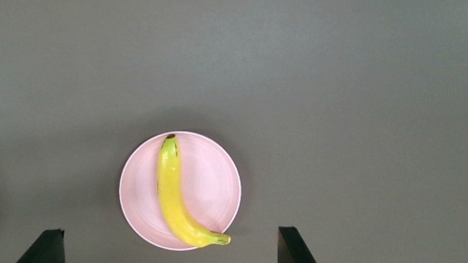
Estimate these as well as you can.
**find the forward offset of the banana from the fingertips along the approach axis**
15.4 in

**so is the pink plate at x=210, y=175 left of the tool tip or what**
no

**Looking down the gripper's axis, how far ahead of the tips is the pink plate?**
16.9 in

